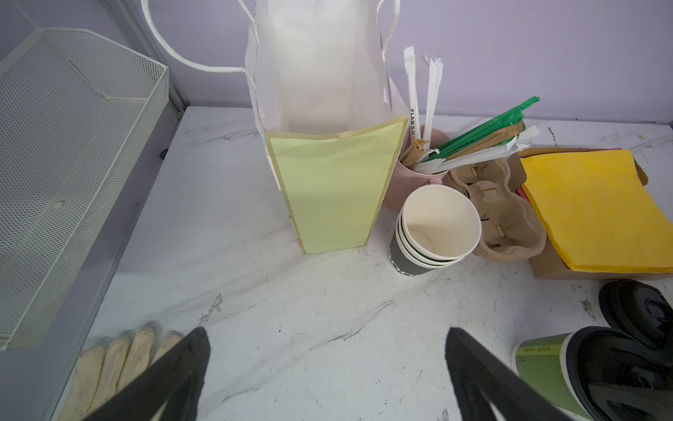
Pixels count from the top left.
- what is distance of the spot at pixel (278,281) to the camera
Measure in mm.
- 384 mm
- Looking at this photo, what's the depth of the spot at pixel (487,79) in mm?
- 499 mm
- Along the optical axis, what's the offset from the spot at pixel (311,167) to the spot at pixel (301,43) in mm?
- 112 mm
- Work out how far the spot at pixel (487,79) is from the spot at pixel (509,178). Measure in mm.
- 216 mm
- Distance from camera: which is greater, the spot at pixel (193,138) or the spot at pixel (487,242)?
- The spot at pixel (193,138)
- Estimate how far from the lens the spot at pixel (509,178) is. Measure in mm.
- 425 mm
- Please compute the straight-line distance between the spot at pixel (487,242) and the spot at pixel (311,167). Measure in mm.
- 348 mm
